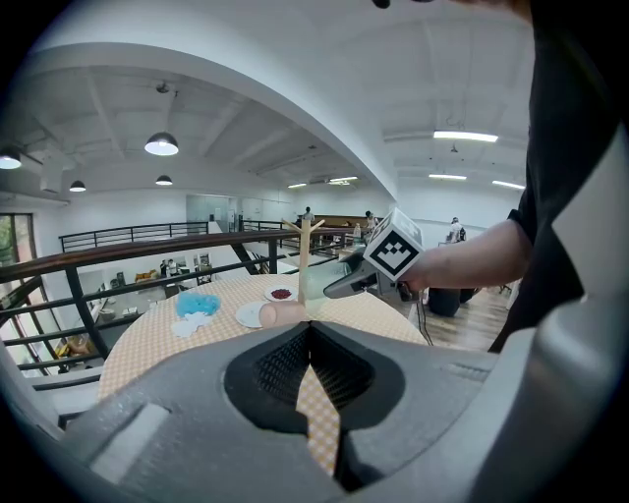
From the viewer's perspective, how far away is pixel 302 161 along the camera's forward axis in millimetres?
5202

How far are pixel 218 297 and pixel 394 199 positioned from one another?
20.372 ft

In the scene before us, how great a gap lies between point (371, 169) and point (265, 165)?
4852mm

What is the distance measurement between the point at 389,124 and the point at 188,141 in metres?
5.883

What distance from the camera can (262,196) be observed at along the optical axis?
6.453m

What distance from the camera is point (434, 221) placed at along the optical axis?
15.760 feet

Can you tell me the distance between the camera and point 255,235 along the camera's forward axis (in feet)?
3.493

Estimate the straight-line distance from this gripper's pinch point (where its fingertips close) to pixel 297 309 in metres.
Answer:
0.258

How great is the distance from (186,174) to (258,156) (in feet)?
9.284

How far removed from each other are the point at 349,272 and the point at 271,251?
1.005 m

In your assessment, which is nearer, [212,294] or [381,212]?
[212,294]

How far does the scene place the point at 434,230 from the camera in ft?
15.918

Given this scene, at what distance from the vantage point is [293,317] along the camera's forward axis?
1.063 ft

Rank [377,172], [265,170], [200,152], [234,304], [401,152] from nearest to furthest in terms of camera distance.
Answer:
[234,304]
[377,172]
[401,152]
[200,152]
[265,170]

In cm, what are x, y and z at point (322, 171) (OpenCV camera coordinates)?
(54.3, -335.2, 594.3)

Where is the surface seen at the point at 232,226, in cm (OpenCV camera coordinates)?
(-354.3, -104.5, 629.7)

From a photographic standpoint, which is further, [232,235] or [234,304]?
[232,235]

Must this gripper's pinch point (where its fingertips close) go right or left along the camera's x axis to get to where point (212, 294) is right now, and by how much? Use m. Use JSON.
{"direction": "left", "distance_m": 0.455}

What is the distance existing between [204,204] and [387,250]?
22.998 ft

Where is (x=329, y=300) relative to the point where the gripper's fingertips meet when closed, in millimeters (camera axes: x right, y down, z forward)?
(78, 172, 525)

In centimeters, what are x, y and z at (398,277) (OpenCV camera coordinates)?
(14.7, 4.7, 22.4)

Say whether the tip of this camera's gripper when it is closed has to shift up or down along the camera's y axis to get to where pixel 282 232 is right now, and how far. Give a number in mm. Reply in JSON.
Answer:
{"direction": "up", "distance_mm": 204}

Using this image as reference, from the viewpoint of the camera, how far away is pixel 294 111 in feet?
3.680

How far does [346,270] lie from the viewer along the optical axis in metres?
0.321

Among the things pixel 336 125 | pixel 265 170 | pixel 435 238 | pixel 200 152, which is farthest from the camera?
pixel 265 170

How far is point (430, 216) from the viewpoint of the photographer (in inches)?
191.79

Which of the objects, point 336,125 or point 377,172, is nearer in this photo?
point 336,125
